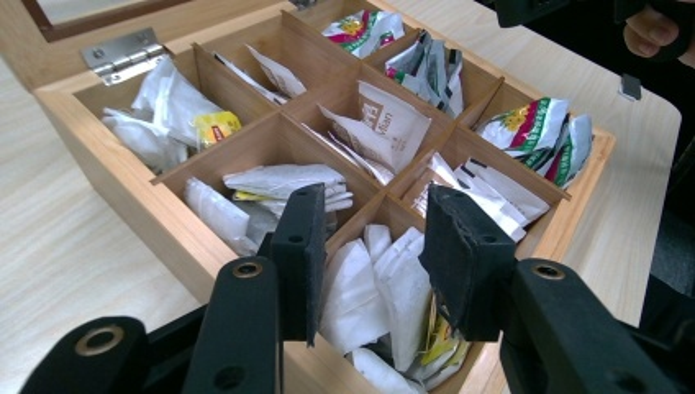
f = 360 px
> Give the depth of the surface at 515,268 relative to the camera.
0.073 metres.
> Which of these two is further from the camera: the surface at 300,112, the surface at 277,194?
The surface at 300,112.
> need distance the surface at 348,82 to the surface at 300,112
0.039 metres.
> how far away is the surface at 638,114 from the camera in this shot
0.389 metres.
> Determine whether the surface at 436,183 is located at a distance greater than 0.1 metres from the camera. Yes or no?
Yes.
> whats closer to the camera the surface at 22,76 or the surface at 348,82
The surface at 22,76.
